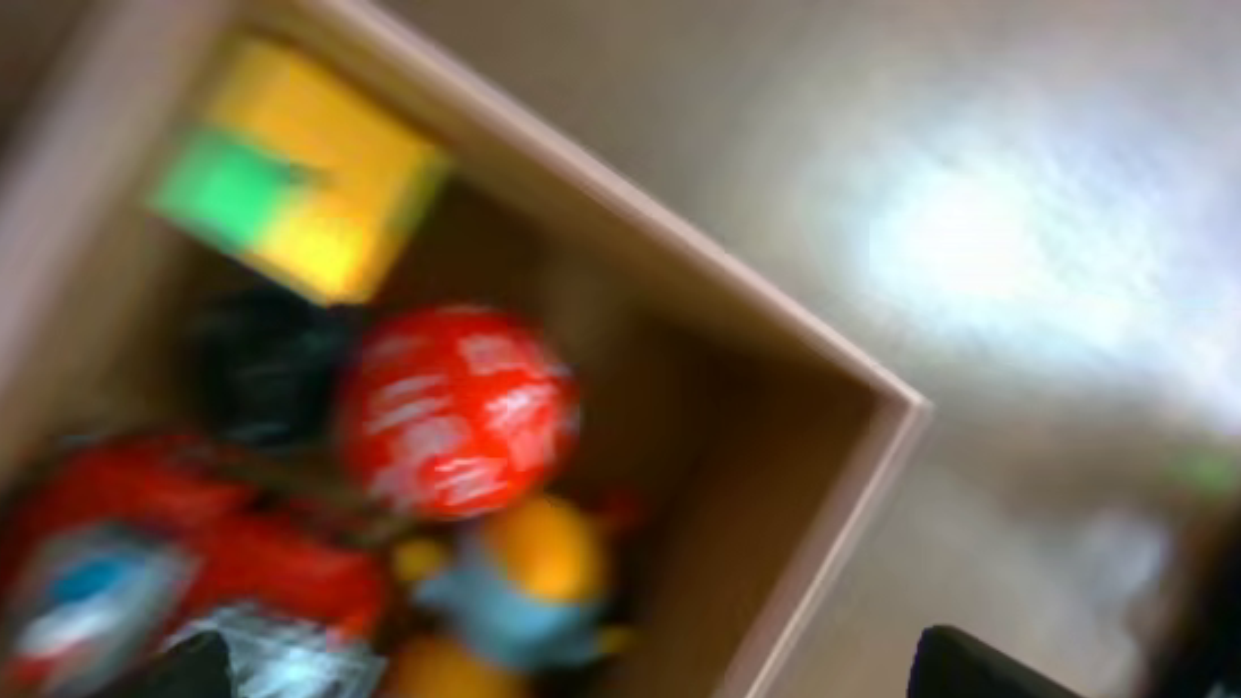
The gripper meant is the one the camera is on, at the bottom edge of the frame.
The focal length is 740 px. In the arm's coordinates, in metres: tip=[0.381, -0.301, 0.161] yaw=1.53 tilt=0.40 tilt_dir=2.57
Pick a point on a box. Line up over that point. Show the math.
Box: at (752, 422)
Where the gripper would land: (496, 492)
Gap right in the image ≈ 0.090 m
Gap up in the image ≈ 0.013 m
Image right, in the arm's axes = (cos(yaw), sin(yaw)) = (cos(1.53), sin(1.53)) = (0.041, 0.999)
Image up, in the arm's axes = (-sin(yaw), cos(yaw)) = (-0.999, 0.041)
Move = gap right * image right + gap up * image up = 0.090 * (0.041, 0.999) + 0.013 * (-0.999, 0.041) = (-0.009, 0.090) m
Goal = tip + move = (0.381, -0.301) + (-0.009, 0.090) = (0.372, -0.211) m
Distance to move = sqrt((-0.009)^2 + 0.090^2) = 0.090 m
Lined up before the move (within 0.02 m)? 0.090 >= 0.02, so no
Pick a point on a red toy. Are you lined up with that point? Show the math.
Red toy: at (456, 418)
Where the gripper would land: (496, 492)
Gap right in the image ≈ -0.011 m
Gap up in the image ≈ 0.021 m
Image right, in the arm's axes = (cos(yaw), sin(yaw)) = (cos(1.53), sin(1.53)) = (0.041, 0.999)
Image up, in the arm's axes = (-sin(yaw), cos(yaw)) = (-0.999, 0.041)
Move = gap right * image right + gap up * image up = -0.011 * (0.041, 0.999) + 0.021 * (-0.999, 0.041) = (-0.021, -0.010) m
Goal = tip + move = (0.381, -0.301) + (-0.021, -0.010) = (0.360, -0.311) m
Distance to move = sqrt((-0.021)^2 + (-0.010)^2) = 0.023 m
Lined up (within 0.02 m)? 0.023 >= 0.02, so no
